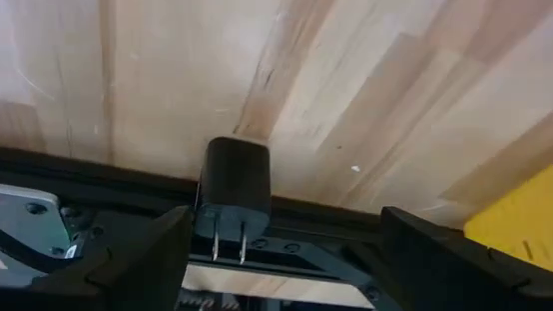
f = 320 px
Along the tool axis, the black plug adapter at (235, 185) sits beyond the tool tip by 4 cm.
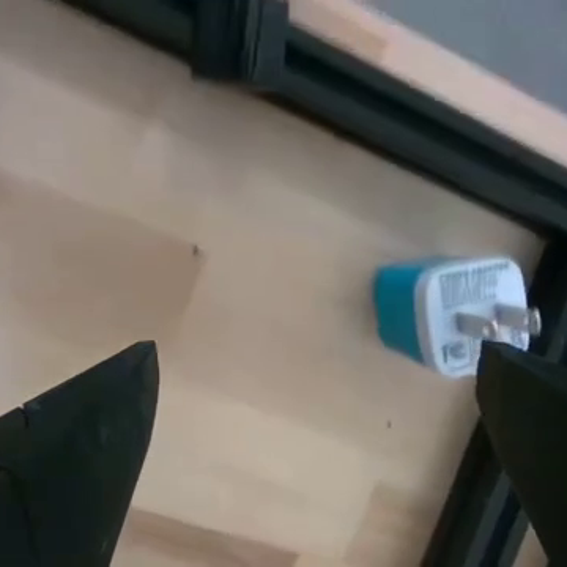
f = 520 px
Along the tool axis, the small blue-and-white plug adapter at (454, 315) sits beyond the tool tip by 4 cm.
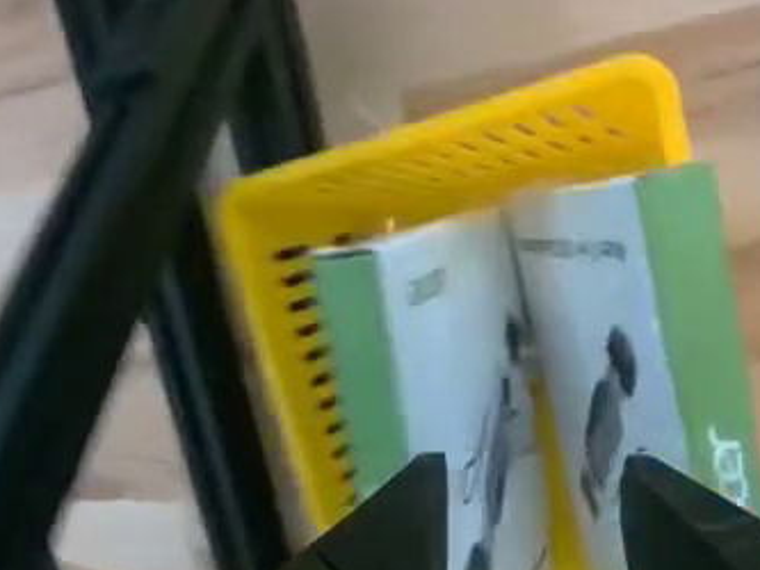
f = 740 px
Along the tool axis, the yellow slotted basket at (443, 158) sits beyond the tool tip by 9 cm.
